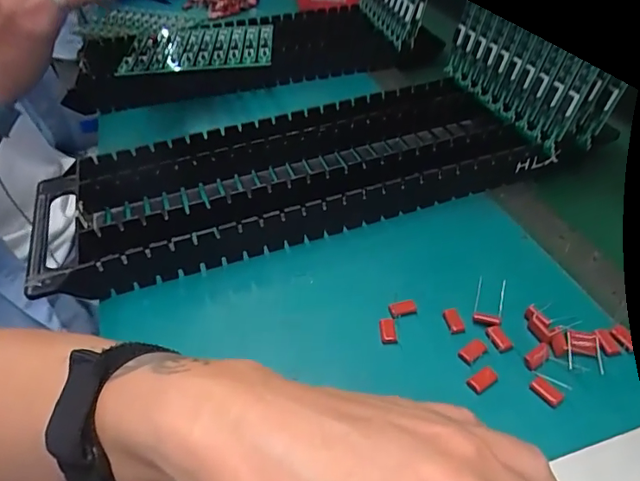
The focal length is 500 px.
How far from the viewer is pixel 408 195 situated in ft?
1.25

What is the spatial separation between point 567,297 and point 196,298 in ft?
0.80

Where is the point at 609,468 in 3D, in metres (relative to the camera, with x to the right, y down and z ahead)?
(0.139, 0.109, 0.238)

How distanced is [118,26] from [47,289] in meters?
0.53

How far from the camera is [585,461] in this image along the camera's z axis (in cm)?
24.2

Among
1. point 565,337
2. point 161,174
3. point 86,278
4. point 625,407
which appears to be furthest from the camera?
point 161,174

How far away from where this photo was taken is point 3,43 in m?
0.33

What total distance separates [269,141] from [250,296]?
0.463 ft

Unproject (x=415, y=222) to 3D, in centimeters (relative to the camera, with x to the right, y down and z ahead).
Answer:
(7.5, -1.4, 38.7)

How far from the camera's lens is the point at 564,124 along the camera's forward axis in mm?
376

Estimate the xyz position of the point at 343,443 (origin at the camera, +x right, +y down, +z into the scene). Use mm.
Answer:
(8, 66, 162)

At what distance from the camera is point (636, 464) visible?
238mm

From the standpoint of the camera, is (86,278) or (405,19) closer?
(86,278)

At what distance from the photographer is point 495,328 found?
30.0cm

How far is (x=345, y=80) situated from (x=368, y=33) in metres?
0.09

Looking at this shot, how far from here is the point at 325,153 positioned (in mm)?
449

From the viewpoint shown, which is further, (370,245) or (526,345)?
(370,245)

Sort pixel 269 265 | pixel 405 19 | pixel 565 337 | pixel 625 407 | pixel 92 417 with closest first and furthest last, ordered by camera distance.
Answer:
pixel 92 417 → pixel 625 407 → pixel 565 337 → pixel 269 265 → pixel 405 19

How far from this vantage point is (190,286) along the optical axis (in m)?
0.35

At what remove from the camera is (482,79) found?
458 mm

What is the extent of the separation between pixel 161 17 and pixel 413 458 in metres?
0.71

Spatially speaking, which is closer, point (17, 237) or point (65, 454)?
point (65, 454)

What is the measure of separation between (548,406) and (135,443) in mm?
207
